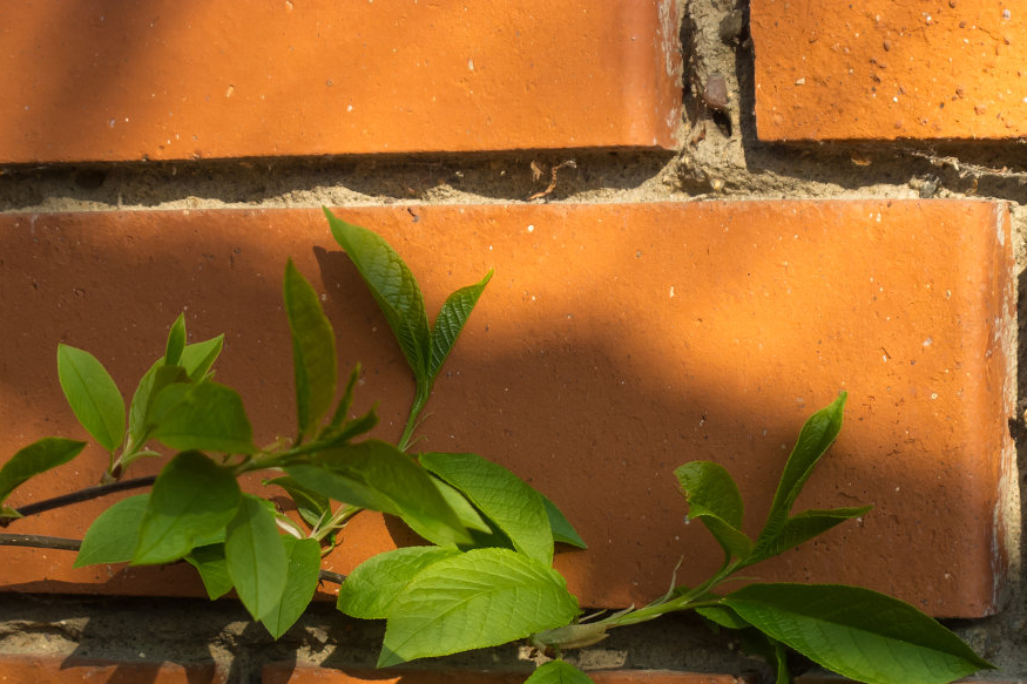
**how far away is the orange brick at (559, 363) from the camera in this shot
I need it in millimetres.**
319 millimetres.

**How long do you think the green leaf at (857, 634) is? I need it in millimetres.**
63 millimetres.

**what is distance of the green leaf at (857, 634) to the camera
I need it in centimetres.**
29.7 centimetres.

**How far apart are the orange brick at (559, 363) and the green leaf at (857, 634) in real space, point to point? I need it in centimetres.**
9.4 centimetres.

